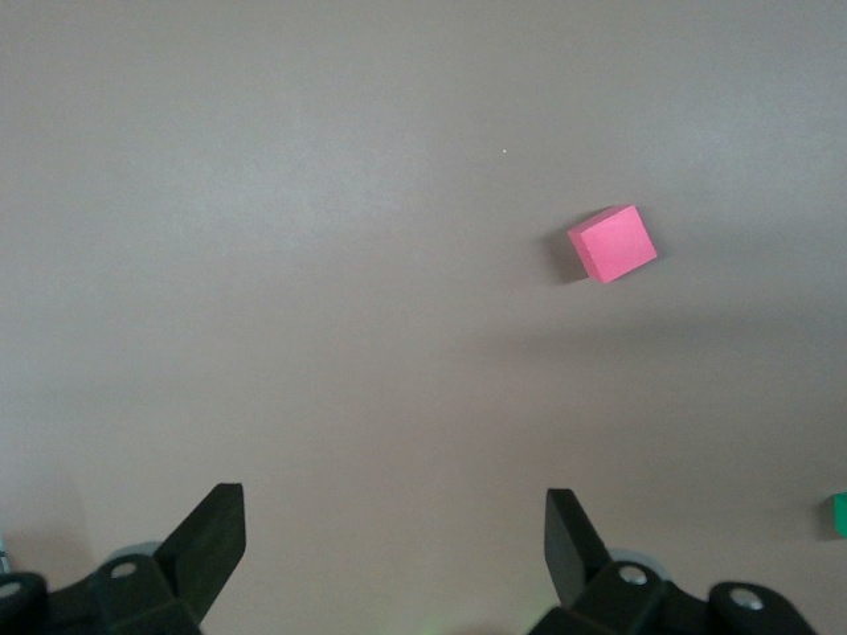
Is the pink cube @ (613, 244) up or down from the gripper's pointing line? up
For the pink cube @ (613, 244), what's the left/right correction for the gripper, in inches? 7.7 in to the right
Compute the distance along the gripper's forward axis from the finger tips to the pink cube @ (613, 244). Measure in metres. ~0.363 m
